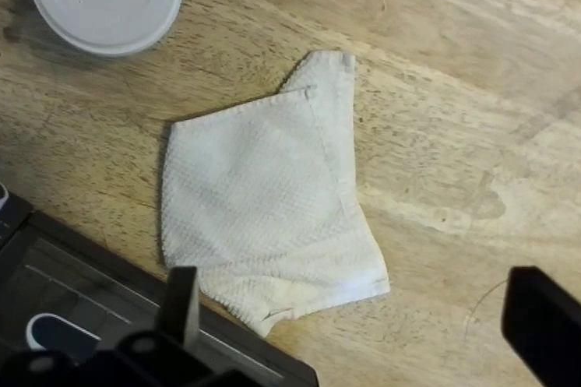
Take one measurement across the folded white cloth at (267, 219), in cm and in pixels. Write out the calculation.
Real size ≈ 20.4 cm
Endpoints: (250, 101), (283, 320)
Size in the image = sqrt((283 - 250)^2 + (320 - 101)^2) = 221 px
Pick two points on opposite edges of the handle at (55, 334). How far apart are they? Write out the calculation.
Real size ≈ 3.9 cm
Endpoints: (25, 327), (97, 344)
Size in the image = sqrt((97 - 25)^2 + (344 - 327)^2) = 74 px
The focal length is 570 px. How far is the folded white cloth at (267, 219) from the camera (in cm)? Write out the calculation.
Depth = focal length * real size / size in the image = 570 * 20.4 / 221 = 52.6 cm
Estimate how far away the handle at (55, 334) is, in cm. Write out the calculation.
Depth = focal length * real size / size in the image = 570 * 3.9 / 74 = 30.0 cm
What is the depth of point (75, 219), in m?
0.50
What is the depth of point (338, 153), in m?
0.49
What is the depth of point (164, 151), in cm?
48.6
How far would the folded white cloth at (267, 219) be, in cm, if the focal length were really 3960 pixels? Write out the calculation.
Depth = focal length * real size / size in the image = 3960 * 20.4 / 221 = 365.5 cm
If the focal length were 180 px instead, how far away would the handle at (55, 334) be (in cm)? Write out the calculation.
Depth = focal length * real size / size in the image = 180 * 3.9 / 74 = 9.5 cm
